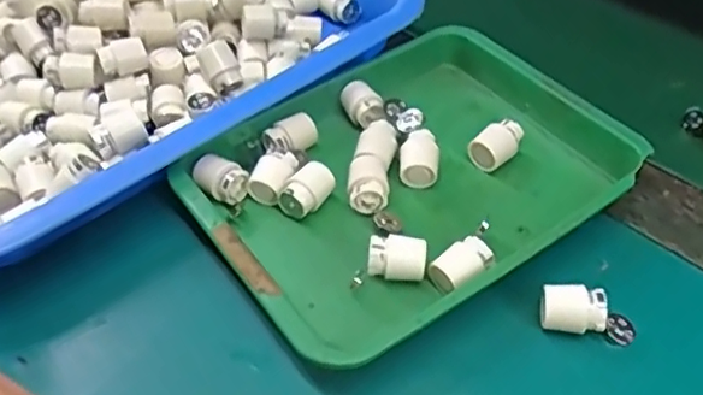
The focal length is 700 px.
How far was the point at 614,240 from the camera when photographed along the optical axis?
0.35 metres

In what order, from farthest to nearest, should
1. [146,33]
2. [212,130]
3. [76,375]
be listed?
[146,33] → [212,130] → [76,375]

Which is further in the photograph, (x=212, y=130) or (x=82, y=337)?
(x=212, y=130)

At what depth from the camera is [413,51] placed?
443mm

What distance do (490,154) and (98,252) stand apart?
21.1cm

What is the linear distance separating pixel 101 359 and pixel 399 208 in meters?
0.16

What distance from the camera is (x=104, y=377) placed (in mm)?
312

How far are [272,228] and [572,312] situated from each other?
0.511 ft

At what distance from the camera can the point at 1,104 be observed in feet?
1.33

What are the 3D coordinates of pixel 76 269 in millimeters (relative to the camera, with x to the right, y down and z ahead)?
(-137, 36, 350)

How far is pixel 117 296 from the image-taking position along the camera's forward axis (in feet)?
1.12

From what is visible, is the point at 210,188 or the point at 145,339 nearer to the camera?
the point at 145,339

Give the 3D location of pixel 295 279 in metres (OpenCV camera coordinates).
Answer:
(-0.027, 0.040, 0.343)

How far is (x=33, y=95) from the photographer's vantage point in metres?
0.41

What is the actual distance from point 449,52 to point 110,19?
0.699ft

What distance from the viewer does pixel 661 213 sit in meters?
0.37

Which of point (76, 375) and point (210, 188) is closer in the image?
point (76, 375)

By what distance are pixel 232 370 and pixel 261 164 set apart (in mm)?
111

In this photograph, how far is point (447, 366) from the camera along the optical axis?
30.5 centimetres

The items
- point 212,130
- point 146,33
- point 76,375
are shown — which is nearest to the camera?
point 76,375

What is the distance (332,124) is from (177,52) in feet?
0.35

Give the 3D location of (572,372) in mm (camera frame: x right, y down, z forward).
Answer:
(97, 77, 307)

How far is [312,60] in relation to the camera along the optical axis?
1.322 ft
